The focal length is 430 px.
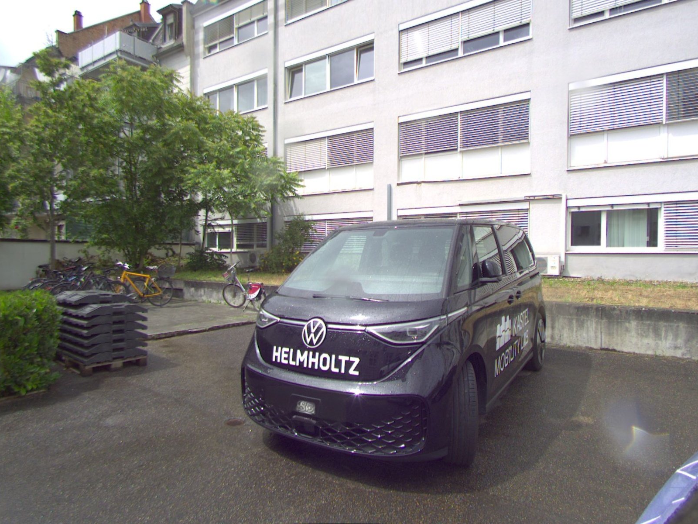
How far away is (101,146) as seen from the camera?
12384mm

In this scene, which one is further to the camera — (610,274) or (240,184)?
(240,184)

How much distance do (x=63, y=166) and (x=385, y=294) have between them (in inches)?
513

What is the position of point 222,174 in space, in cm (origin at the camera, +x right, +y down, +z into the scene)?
(-378, -252, 1284)

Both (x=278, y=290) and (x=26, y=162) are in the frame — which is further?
(x=26, y=162)

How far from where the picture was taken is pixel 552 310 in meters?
7.21

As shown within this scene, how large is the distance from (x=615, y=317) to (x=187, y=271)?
12673 mm

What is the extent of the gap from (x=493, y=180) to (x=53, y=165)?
40.9 feet

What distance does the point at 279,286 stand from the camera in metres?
4.25

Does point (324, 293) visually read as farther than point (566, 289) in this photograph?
No

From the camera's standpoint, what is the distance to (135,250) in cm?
1593

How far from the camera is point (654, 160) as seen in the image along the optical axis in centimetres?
1089

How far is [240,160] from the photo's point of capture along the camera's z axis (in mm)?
13664

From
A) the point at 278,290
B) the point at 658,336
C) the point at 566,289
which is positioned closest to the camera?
the point at 278,290

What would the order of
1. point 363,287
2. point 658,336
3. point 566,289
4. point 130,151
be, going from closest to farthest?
1. point 363,287
2. point 658,336
3. point 566,289
4. point 130,151

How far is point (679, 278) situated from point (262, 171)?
38.6 feet

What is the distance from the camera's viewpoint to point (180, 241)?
17703 mm

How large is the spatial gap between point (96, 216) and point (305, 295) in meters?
13.6

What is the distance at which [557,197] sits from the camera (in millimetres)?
12123

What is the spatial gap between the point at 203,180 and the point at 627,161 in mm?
11396

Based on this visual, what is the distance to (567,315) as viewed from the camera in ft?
23.3

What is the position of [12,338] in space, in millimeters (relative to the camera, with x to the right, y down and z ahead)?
(-3484, 762, 4433)

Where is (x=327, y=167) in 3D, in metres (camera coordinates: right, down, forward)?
(-0.83, -3.51, 16.63)
